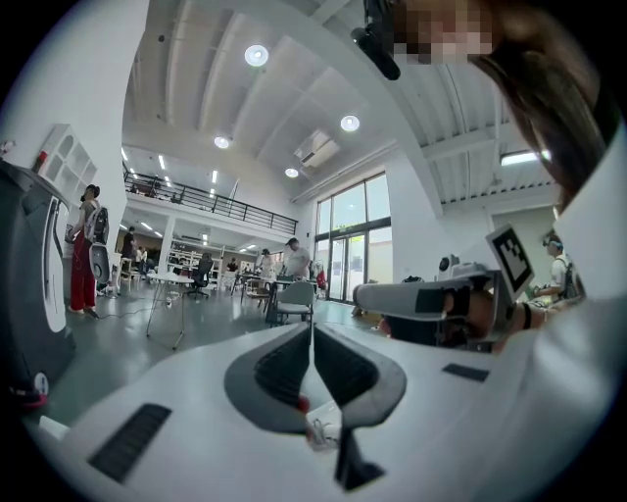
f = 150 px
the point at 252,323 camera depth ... 85.7 inches
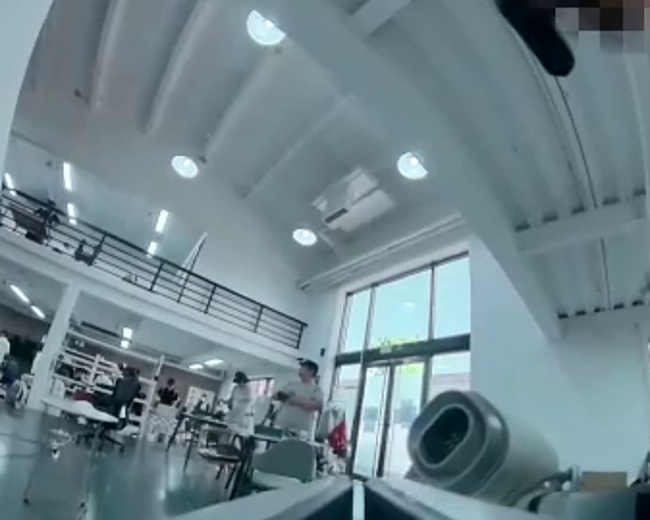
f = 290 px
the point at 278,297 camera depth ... 293.4 inches
